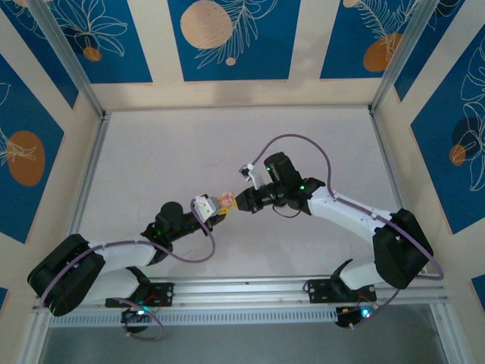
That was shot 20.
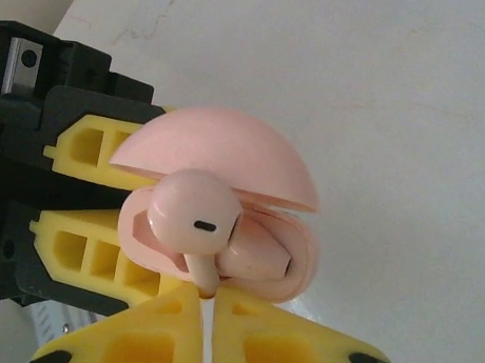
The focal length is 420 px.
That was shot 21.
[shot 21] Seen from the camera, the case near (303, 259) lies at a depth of 90 mm.
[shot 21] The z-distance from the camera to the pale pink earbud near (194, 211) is 78 mm.
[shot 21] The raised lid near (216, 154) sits 79 mm from the camera.
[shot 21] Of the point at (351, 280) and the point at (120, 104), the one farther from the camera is the point at (351, 280).
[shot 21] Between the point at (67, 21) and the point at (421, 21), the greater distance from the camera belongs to the point at (67, 21).
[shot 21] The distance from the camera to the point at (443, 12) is 234 mm.
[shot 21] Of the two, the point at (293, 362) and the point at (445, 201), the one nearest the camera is the point at (293, 362).
